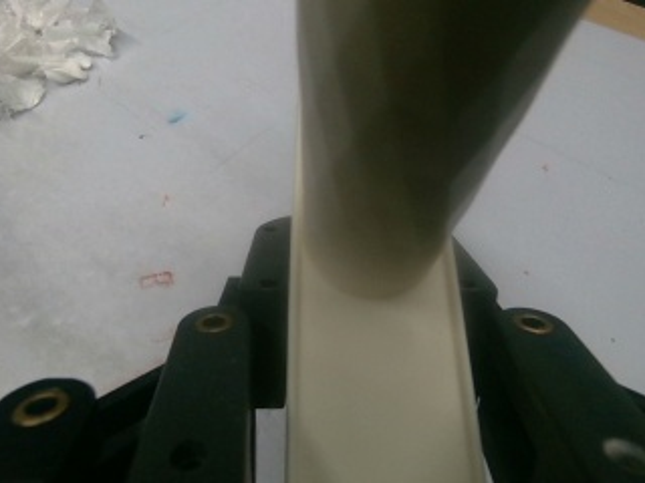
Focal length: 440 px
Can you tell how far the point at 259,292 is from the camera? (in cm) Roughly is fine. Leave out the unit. 8
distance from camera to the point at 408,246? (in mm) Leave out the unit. 73
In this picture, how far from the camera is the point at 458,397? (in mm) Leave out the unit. 68
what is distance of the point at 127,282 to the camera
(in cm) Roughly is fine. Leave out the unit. 19
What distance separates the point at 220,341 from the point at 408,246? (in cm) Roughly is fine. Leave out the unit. 3
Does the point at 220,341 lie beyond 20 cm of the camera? Nope
